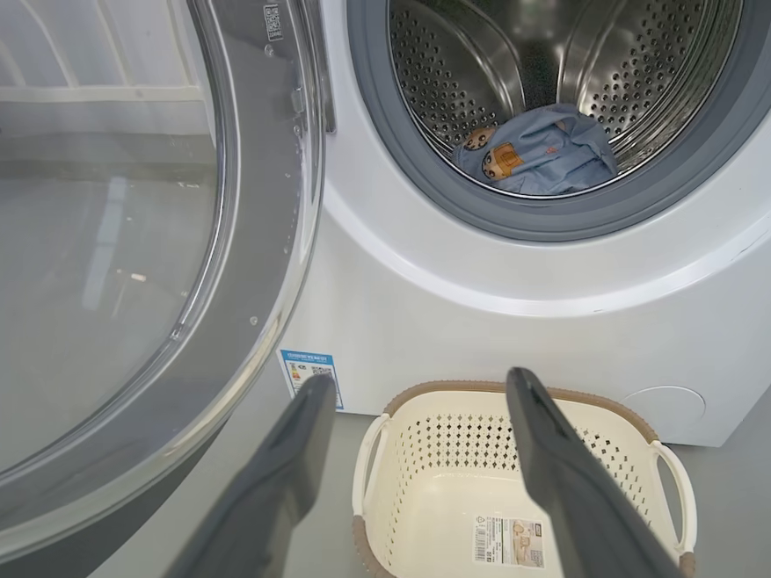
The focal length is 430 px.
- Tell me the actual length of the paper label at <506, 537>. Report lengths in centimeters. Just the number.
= 7.6
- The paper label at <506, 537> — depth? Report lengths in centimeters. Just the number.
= 47.4
